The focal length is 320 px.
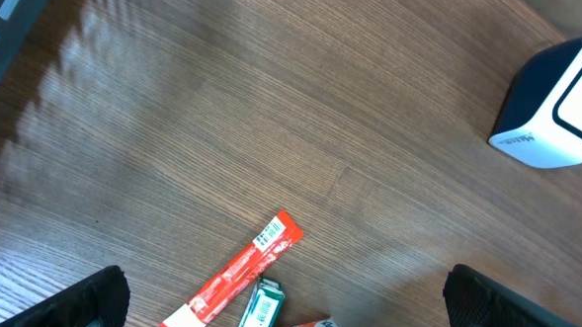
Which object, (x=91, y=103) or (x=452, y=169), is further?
(x=452, y=169)

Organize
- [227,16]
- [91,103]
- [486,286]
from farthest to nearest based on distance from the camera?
[227,16] > [91,103] > [486,286]

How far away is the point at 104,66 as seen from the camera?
283 millimetres

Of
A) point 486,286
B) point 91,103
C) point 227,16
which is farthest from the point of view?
point 227,16

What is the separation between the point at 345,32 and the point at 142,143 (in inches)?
9.03

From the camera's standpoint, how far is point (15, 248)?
0.874 ft

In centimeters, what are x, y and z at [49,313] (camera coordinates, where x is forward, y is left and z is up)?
(6.5, 5.0, -3.1)

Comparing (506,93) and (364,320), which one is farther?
(506,93)

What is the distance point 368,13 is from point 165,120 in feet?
0.770

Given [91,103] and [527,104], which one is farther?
[527,104]

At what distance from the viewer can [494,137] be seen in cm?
36.2

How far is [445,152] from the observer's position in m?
0.360

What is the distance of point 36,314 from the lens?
64 mm

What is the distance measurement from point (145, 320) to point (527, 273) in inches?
16.98

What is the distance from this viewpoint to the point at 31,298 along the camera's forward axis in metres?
0.269

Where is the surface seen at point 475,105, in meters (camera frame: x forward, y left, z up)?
(0.370, -0.213, 0.067)

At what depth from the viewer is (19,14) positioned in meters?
0.239

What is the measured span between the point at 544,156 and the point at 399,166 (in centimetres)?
16.1

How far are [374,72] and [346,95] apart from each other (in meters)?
0.041

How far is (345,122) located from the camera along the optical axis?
33.4 cm

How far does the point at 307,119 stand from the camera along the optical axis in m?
0.325

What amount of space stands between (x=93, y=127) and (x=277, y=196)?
17.7 cm

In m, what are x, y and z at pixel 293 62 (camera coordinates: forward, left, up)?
(0.323, -0.003, 0.101)
